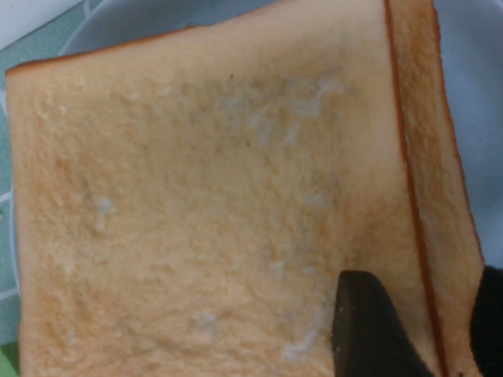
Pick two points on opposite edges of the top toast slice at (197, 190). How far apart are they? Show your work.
Physical size ≈ 12.3 cm
Edge pixels: (14, 200), (463, 178)
Size in the image = √((463 - 14)² + (200 - 178)²) = 450 px
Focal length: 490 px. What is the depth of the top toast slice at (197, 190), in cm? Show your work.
Distance from the camera = focal length × physical size / size in the image = 490 × 12.3 / 450 = 13.4 cm
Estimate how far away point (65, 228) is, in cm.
14.1
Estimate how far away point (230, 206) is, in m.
0.13
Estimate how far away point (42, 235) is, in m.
0.14
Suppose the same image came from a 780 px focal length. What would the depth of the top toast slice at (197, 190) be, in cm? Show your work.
Distance from the camera = focal length × physical size / size in the image = 780 × 12.3 / 450 = 21.3 cm
